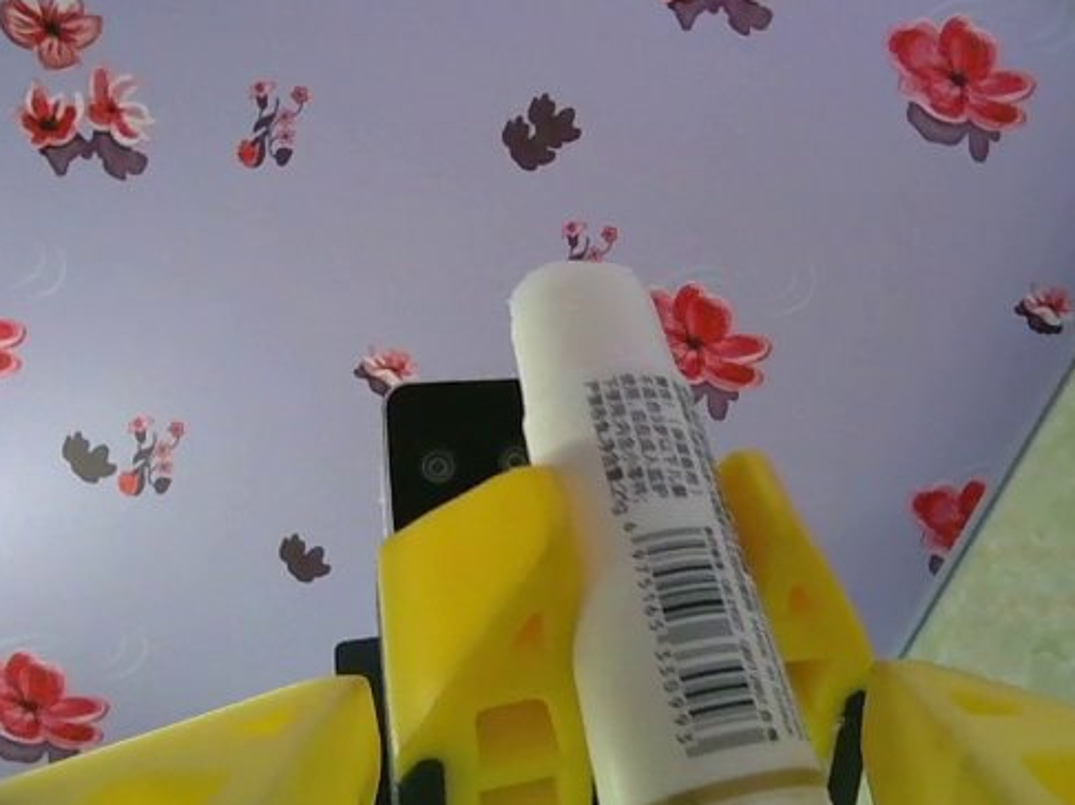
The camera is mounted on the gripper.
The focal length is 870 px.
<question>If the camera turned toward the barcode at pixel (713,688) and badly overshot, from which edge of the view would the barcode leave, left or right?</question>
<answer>Left</answer>
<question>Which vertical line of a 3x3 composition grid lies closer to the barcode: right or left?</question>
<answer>Right</answer>
